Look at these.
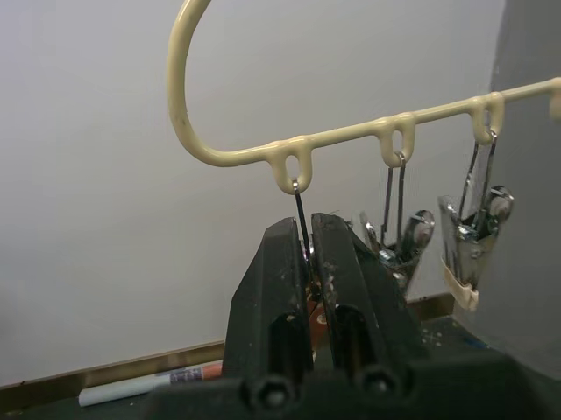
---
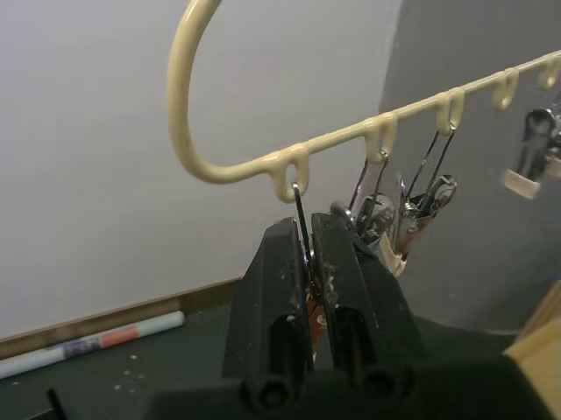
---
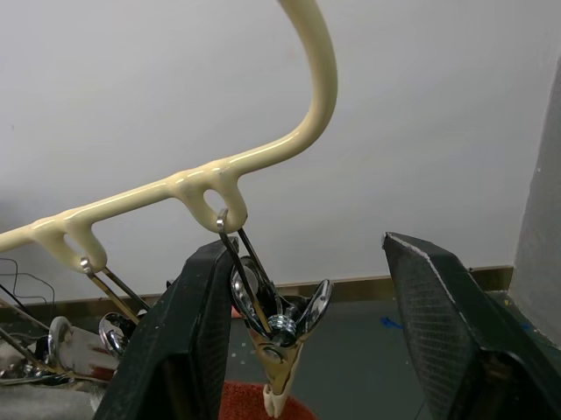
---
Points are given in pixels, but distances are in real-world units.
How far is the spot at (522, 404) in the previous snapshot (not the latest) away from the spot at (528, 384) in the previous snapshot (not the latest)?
0.6 centimetres
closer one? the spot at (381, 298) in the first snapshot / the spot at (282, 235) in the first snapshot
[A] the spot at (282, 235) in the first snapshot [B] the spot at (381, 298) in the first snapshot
B
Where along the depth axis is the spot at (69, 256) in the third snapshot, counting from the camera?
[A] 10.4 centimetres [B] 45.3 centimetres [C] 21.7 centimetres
A
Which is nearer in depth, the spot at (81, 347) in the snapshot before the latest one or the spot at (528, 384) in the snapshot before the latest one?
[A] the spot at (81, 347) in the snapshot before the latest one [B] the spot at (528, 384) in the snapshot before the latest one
B
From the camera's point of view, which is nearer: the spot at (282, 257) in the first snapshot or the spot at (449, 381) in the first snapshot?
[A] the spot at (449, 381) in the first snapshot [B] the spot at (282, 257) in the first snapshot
A
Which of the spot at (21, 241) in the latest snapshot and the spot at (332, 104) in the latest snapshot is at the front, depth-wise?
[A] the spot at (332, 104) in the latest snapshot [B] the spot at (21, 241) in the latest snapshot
A
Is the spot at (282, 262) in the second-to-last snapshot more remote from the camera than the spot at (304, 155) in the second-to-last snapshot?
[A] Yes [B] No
B
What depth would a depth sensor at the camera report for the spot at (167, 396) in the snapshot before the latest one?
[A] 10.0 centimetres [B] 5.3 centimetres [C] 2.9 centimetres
B
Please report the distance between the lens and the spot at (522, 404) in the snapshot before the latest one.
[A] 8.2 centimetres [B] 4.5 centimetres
B
